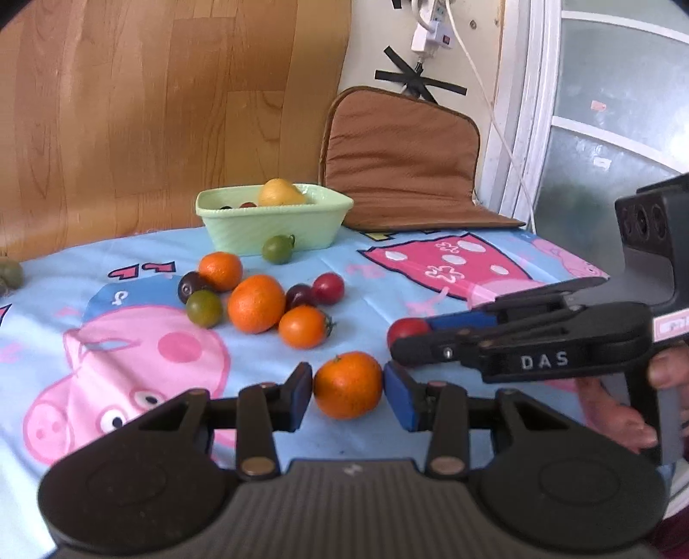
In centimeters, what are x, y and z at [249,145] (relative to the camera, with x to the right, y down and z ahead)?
(-15.7, -22.8, 43.1)

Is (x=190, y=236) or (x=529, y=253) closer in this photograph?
(x=190, y=236)

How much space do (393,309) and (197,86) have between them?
1.294 feet

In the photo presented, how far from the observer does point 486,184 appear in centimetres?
68.8

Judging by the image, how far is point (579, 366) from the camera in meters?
0.106

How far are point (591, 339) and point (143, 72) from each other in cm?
52.4

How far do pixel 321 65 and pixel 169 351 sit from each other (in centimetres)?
44.5

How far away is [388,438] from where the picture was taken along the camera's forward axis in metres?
0.152

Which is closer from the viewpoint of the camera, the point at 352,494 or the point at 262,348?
the point at 352,494

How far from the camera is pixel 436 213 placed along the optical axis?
52.5cm

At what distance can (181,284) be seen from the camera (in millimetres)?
220

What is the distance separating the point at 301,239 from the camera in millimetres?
330

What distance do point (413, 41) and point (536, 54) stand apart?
1.064ft

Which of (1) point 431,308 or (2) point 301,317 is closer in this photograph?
(2) point 301,317

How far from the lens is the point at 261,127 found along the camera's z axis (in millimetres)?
423

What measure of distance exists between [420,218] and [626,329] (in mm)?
404

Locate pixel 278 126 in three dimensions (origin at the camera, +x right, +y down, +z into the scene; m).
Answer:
(-0.113, -0.260, 0.435)

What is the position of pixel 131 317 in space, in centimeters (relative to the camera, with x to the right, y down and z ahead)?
(-17.1, 1.7, 20.5)

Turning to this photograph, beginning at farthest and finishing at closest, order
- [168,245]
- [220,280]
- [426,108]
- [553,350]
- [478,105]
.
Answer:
[478,105]
[426,108]
[168,245]
[220,280]
[553,350]

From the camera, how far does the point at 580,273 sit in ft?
1.255

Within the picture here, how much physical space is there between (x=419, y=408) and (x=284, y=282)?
20.0cm

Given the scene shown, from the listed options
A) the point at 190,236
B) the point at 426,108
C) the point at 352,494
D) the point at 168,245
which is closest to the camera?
the point at 352,494

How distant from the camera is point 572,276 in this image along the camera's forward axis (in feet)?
1.201
